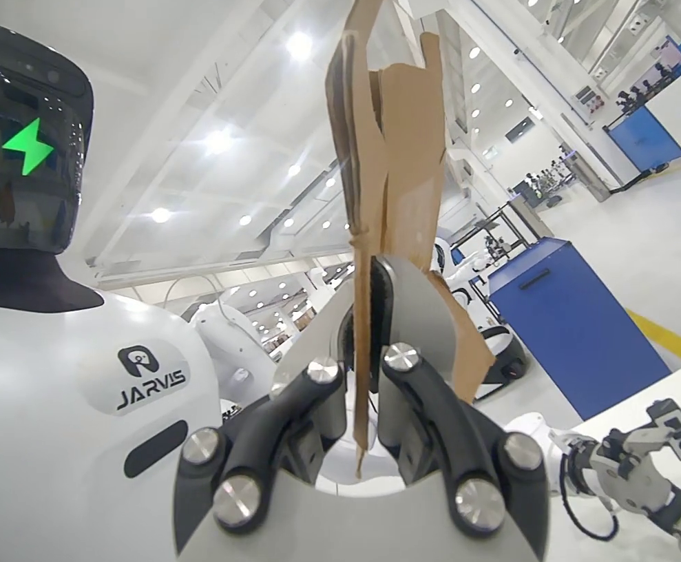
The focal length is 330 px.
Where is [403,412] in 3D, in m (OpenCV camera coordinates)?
(0.017, 0.033, 0.082)

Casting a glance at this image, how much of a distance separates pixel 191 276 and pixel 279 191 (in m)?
1.989

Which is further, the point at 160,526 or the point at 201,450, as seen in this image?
the point at 160,526

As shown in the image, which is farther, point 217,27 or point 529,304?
point 217,27

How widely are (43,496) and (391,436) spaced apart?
25.6 cm

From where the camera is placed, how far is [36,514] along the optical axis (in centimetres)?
19.9

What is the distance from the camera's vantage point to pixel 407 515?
2.27 inches

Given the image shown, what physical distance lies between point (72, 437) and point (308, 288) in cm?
602.9

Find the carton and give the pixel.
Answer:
(386,137)

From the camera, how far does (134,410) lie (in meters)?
0.270

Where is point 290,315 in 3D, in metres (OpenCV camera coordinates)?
(-0.838, 0.661, 6.168)

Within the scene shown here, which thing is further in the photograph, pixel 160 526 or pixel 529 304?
pixel 529 304

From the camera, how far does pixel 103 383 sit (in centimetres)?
25.9

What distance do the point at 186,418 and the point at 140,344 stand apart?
8.4 centimetres

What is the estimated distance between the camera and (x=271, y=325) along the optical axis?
19.829 ft

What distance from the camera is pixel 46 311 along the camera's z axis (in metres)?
0.273

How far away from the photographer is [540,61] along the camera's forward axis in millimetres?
3777

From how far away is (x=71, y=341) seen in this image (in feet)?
0.856
